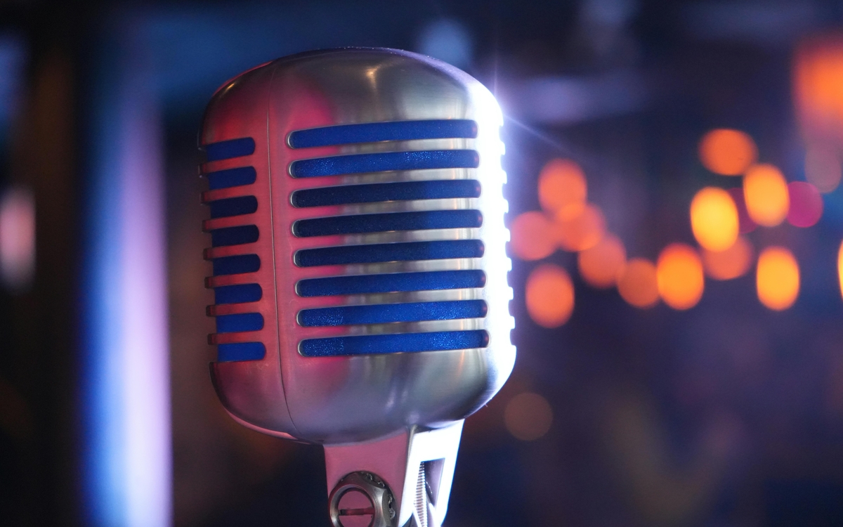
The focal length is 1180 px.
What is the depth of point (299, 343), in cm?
33.0
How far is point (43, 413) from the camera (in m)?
0.497
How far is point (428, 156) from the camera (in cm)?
33.2
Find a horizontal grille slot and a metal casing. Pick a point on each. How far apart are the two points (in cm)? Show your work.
Horizontal grille slot: pixel (387, 191), depth ~ 32.9 cm
Metal casing: pixel (284, 258), depth ~ 33.2 cm
Offset across the image ~ 3.4 cm
Depth offset = 33.2 - 32.9 = 0.3 cm
Straight-line distance = sqrt(offset across the image**2 + depth offset**2) = sqrt(3.4**2 + 0.3**2) = 3.4 cm
